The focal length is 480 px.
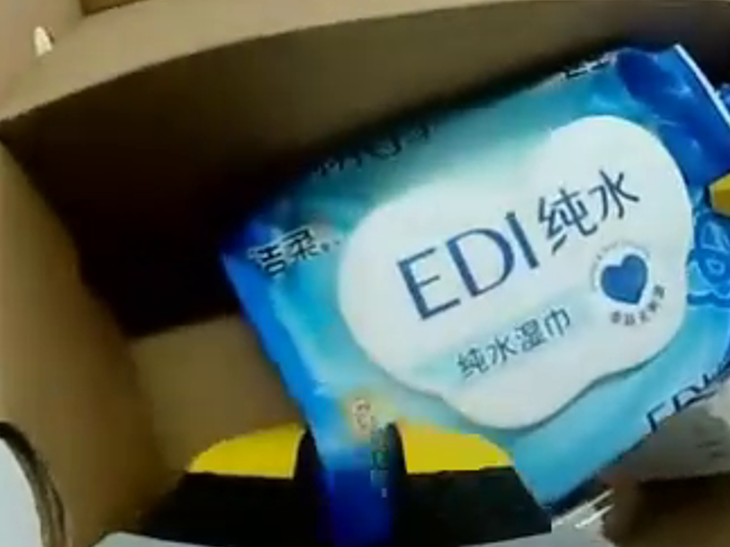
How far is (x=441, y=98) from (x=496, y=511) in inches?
4.11

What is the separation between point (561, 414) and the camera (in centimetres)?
11.7

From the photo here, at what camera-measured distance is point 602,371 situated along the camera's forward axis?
118 mm

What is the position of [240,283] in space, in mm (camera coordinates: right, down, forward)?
(-34, 3, 127)

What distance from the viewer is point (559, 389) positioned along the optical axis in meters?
0.117

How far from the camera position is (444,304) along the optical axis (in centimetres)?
12.1

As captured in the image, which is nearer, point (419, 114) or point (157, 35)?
point (157, 35)

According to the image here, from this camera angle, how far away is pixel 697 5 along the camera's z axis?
124 millimetres

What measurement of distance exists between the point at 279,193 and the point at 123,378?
71 millimetres

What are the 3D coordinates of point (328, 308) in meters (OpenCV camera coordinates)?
(-0.009, 0.009, 0.122)

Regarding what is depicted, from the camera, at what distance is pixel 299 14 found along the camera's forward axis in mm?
97

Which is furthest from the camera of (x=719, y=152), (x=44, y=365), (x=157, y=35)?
(x=719, y=152)

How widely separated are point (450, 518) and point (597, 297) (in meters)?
0.078

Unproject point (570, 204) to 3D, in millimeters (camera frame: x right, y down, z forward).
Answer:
(58, -18, 124)

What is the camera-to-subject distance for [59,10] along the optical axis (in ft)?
0.468

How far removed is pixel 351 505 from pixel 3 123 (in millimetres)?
124

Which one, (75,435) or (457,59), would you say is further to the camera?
(457,59)

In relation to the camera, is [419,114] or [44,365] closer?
[44,365]

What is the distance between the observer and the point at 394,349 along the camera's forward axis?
4.72 inches

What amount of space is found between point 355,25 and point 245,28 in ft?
0.081

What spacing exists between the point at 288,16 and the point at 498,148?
0.068m

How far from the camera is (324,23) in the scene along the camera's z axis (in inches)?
3.61

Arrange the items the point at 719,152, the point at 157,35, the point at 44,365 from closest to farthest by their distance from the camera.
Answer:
the point at 44,365 < the point at 157,35 < the point at 719,152
